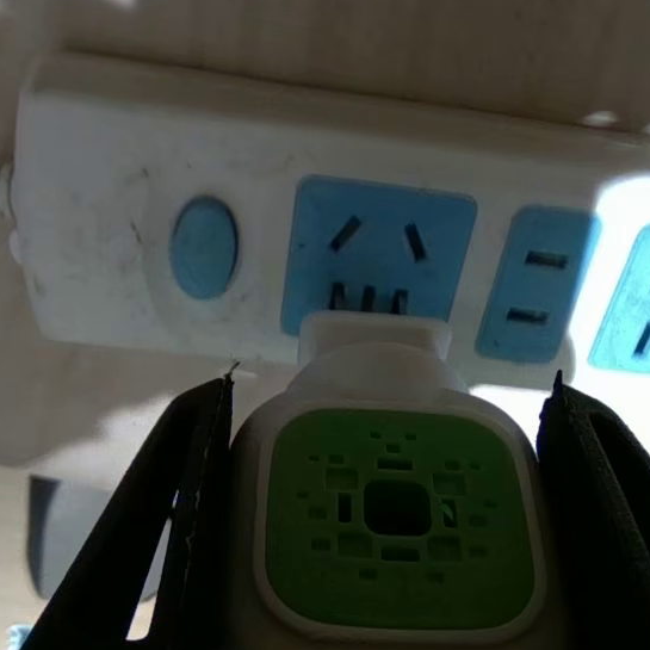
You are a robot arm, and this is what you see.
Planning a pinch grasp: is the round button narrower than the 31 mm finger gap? Yes.
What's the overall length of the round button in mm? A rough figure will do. Approximately 20 mm.
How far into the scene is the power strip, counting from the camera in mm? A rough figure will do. Approximately 144 mm.
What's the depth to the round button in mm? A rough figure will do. Approximately 144 mm.
